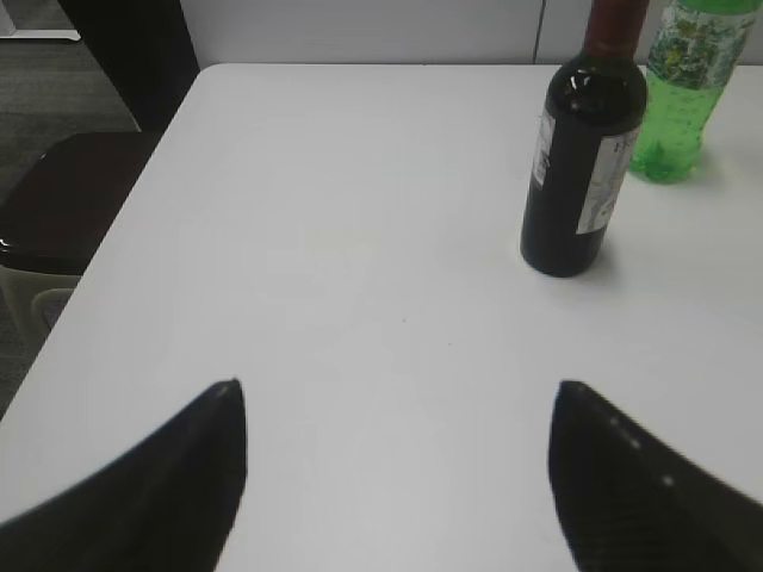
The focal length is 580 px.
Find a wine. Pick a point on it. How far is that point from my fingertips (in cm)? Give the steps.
Where the fingertips would meet: pixel (396, 425), depth: about 12.0 cm
Wine: pixel (582, 155), depth: about 35.2 cm
Ahead = object depth - fingertip depth = 35.2 - 12.0 = 23.2 cm
Right of the fingertips: about 11.6 cm
Down from the fingertips: about -10.0 cm
Straight-line distance = sqrt(ahead^2 + right^2 + down^2) = sqrt(23.2^2 + 11.6^2 + (-10.0)^2) = 27.8 cm
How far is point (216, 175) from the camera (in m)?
0.530
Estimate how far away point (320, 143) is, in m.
0.558
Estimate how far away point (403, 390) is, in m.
0.372
